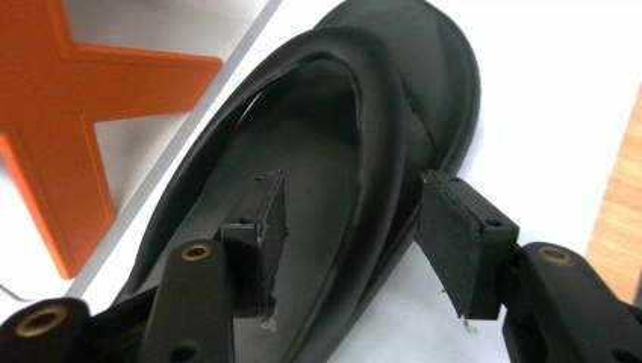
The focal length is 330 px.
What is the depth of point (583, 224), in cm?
17.3
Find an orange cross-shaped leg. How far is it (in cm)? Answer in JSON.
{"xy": [74, 85], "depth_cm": 12.2}
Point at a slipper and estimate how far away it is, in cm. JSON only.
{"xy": [349, 115], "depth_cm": 17.7}
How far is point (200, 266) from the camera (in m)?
0.065
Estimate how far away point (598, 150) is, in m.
0.183
